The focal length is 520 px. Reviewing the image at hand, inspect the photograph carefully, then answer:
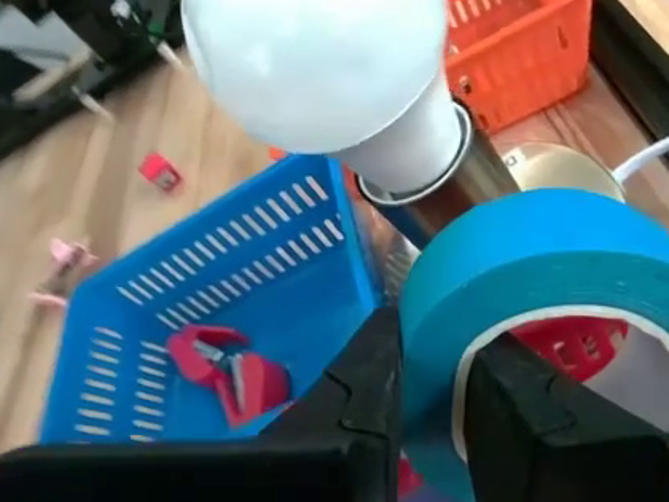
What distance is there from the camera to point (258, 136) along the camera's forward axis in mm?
124

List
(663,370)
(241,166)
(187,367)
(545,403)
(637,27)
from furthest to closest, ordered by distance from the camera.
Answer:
(241,166), (187,367), (637,27), (663,370), (545,403)

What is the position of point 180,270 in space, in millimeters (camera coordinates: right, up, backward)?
(-74, -9, -259)

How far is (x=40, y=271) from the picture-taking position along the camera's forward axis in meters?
0.435

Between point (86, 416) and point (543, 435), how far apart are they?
0.223 m

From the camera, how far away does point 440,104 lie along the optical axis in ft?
0.407

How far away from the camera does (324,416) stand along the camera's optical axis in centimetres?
6.3

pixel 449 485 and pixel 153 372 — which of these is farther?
pixel 153 372

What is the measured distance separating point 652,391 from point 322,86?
0.089 metres

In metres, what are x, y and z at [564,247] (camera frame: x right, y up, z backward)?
(0.036, 0.000, -0.077)

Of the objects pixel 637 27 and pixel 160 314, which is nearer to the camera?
pixel 637 27

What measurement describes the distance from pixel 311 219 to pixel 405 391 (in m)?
0.161

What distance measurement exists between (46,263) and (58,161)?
158 millimetres

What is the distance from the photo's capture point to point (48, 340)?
36.9cm

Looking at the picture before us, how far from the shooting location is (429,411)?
0.296 ft

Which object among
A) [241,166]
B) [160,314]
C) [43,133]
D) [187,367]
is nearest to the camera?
[187,367]

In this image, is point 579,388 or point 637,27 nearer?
point 579,388

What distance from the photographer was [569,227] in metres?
0.082

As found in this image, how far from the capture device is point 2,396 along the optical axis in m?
0.364

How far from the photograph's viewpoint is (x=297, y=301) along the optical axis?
0.255 metres

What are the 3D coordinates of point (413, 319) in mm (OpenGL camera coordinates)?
(14, -12, -87)

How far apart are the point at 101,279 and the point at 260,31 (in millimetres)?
195

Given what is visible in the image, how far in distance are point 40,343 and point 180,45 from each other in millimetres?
321
